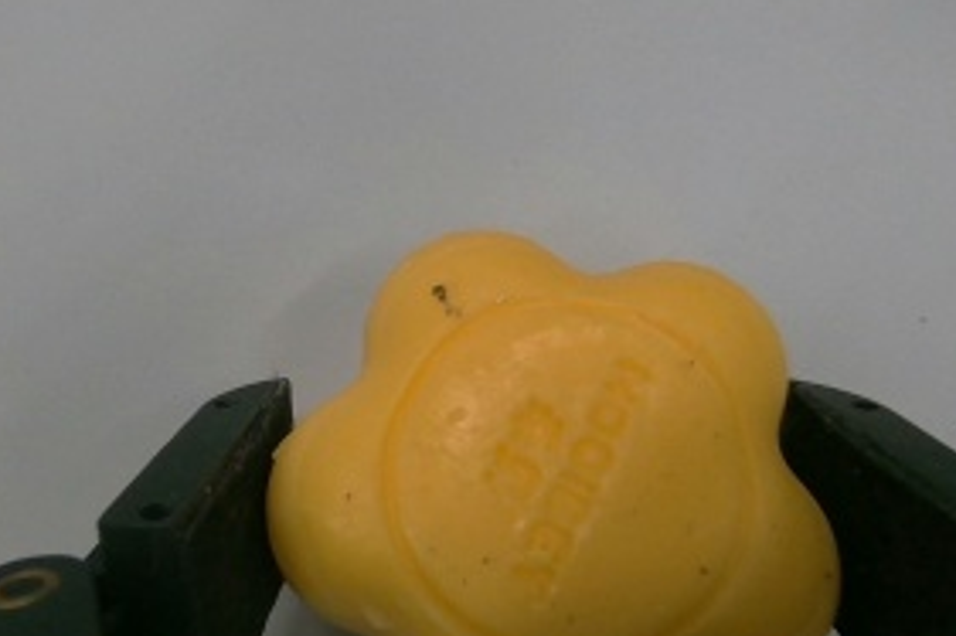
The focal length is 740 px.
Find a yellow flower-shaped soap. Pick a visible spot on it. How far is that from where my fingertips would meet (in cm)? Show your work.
Where the fingertips would meet: at (519, 437), depth ~ 11.4 cm
Yellow flower-shaped soap: at (549, 522), depth ~ 7.7 cm
Ahead = object depth - fingertip depth = 7.7 - 11.4 = -3.7 cm
Right of the fingertips ~ 0.0 cm
Down from the fingertips ~ 0.6 cm
Total distance = sqrt(ahead**2 + right**2 + down**2) = sqrt((-3.7)**2 + 0.0**2 + 0.6**2) = 3.7 cm
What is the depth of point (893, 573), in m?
0.07
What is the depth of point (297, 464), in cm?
7.5
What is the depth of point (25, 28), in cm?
13.5
